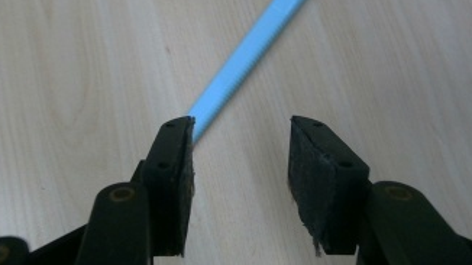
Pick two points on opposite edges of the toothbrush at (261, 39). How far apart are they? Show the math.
Real size ≈ 1.1 cm
Opposite edges: (250, 31), (268, 45)
Apparent size = sqrt((268 - 250)^2 + (45 - 31)^2) = 23 px
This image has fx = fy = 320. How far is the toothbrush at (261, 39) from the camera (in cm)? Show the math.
Depth = focal length * real size / apparent size = 320 * 1.1 / 23 = 15.3 cm
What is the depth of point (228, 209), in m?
0.155
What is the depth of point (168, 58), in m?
0.172
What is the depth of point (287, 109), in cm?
15.3
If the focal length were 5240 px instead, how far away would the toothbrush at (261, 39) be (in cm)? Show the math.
Depth = focal length * real size / apparent size = 5240 * 1.1 / 23 = 250.6 cm
